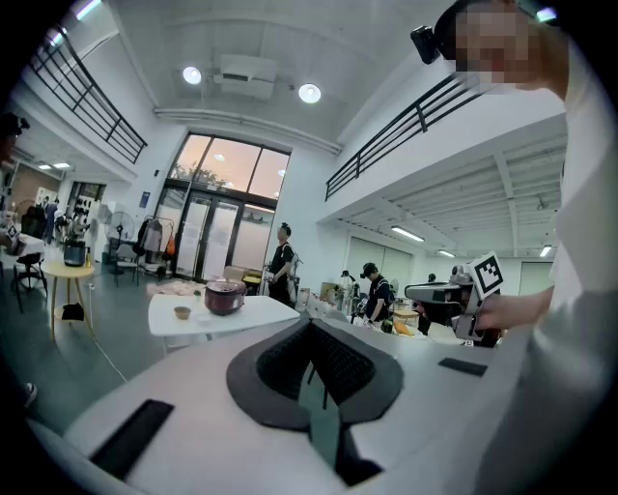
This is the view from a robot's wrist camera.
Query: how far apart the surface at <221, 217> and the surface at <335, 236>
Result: roughly 3.24m
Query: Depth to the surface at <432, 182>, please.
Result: roughly 1.65m
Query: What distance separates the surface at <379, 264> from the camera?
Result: roughly 4.79m
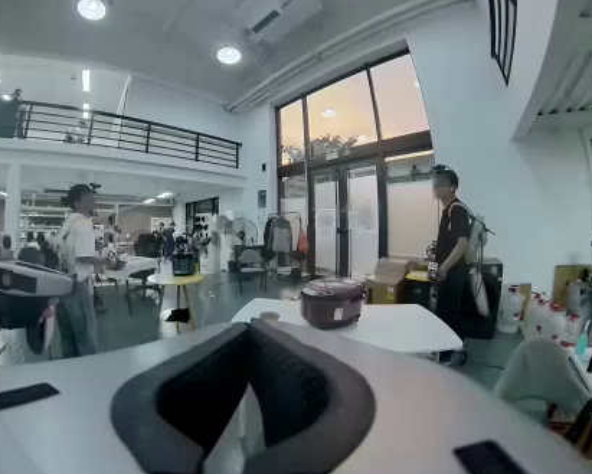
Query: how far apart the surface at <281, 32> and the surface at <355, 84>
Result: roughly 1.82m
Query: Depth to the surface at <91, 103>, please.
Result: roughly 3.46m
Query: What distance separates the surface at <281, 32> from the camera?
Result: roughly 3.28m
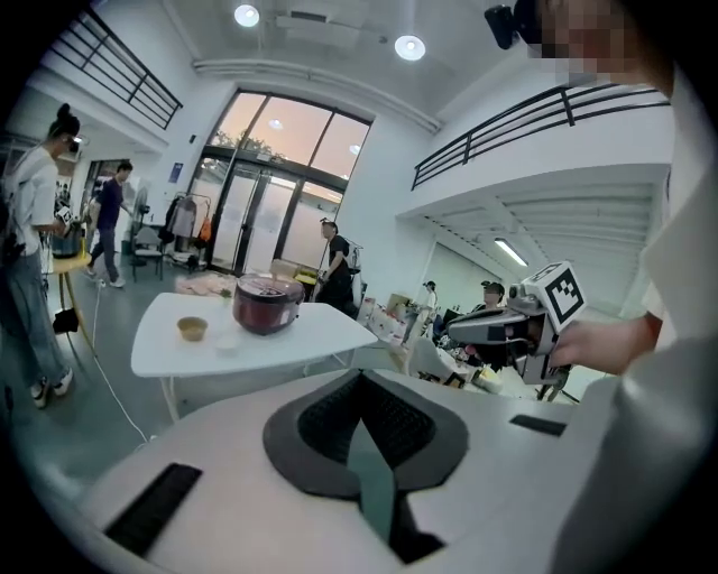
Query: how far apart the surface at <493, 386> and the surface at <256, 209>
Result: roughly 5.75m
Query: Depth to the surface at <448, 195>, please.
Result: roughly 2.03m
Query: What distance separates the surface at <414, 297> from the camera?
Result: roughly 4.00m
